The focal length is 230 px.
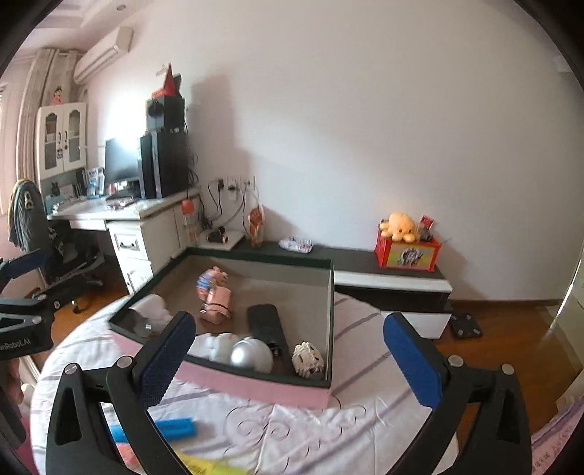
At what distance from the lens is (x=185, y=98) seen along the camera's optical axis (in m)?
1.080

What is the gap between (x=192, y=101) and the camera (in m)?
1.085

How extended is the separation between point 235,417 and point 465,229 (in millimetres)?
1503

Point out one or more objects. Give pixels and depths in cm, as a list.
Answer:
- blue bar (175, 428): 14.6 cm
- pink outer wall (256, 384): 18.2 cm
- long black case (266, 325): 28.9 cm
- low dark cabinet (383, 270): 104.1 cm
- silver dome (252, 354): 19.6 cm

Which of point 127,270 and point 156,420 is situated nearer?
point 156,420

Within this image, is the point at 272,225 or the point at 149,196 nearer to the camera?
the point at 149,196

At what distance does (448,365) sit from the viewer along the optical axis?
0.194ft

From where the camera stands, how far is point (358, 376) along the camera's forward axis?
0.734ft

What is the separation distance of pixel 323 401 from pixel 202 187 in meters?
1.357

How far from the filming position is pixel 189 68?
990 millimetres

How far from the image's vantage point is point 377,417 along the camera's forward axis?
0.170m

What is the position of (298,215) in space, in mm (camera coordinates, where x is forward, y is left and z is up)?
(1268, -59, 199)

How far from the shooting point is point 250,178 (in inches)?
48.40

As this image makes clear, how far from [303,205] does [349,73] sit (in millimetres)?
812

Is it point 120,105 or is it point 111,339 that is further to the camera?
point 120,105

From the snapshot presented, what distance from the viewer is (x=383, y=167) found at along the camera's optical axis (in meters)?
1.069

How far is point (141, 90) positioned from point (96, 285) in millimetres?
1636

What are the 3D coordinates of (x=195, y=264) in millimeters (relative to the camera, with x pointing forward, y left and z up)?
(412, 180, -27)
